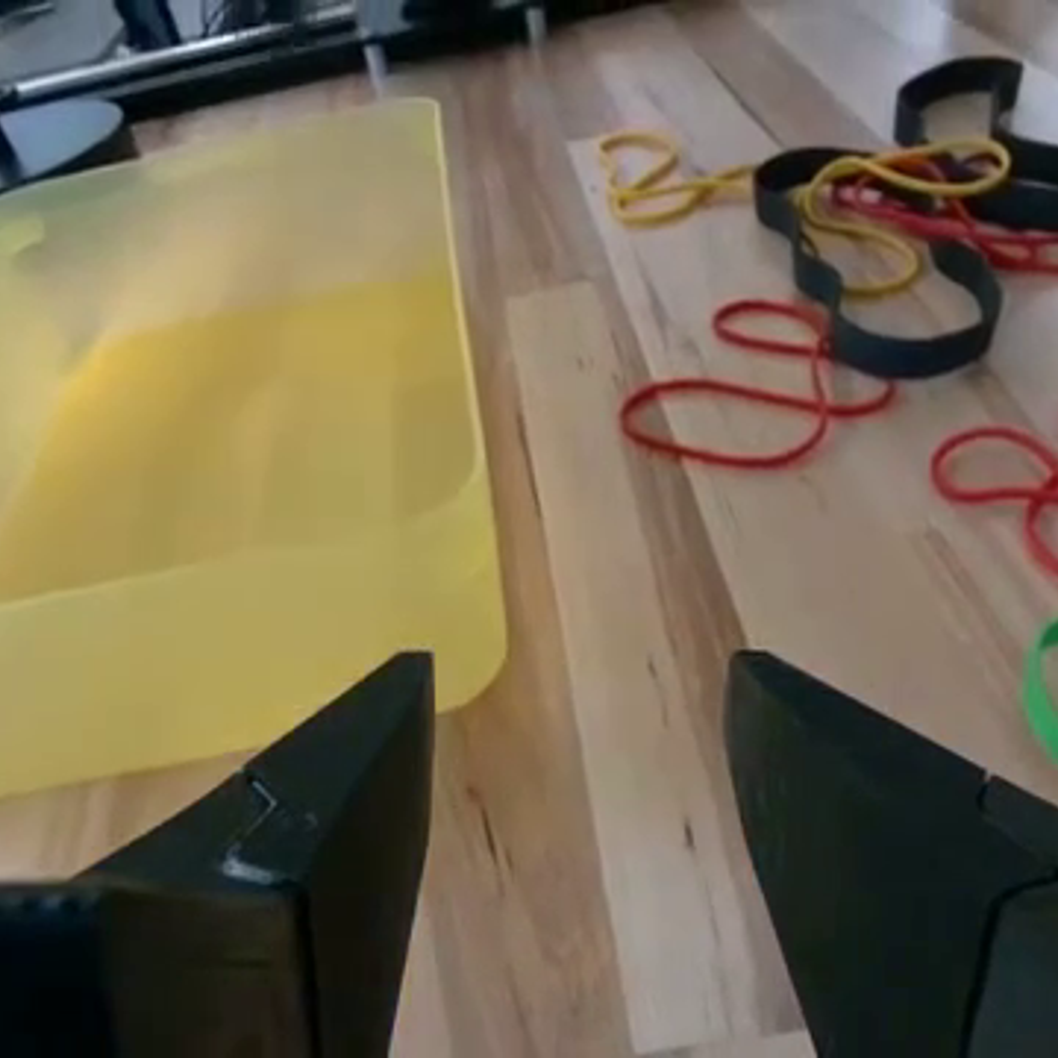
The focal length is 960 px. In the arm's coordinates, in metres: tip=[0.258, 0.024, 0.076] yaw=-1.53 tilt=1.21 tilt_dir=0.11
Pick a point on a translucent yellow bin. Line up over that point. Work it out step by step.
Translucent yellow bin: pixel (124, 515)
Going straight down, the gripper lands at: (672, 1029)
Error right in the picture ≈ -0.158 m
Error up in the picture ≈ 0.171 m
Picture right, in the arm's axes = (cos(yaw), sin(yaw)) = (cos(-1.53), sin(-1.53)) = (0.041, -0.999)
Picture up, in the arm's axes = (-sin(yaw), cos(yaw)) = (0.999, 0.041)
Move = error right * picture right + error up * picture up = -0.158 * (0.041, -0.999) + 0.171 * (0.999, 0.041) = (0.164, 0.165) m
Target = tip + move = (0.258, 0.024) + (0.164, 0.165) = (0.422, 0.189) m
Distance to move = sqrt(0.164^2 + 0.165^2) = 0.233 m
Lined up to begin with (within 0.02 m)? 0.233 >= 0.02, so no
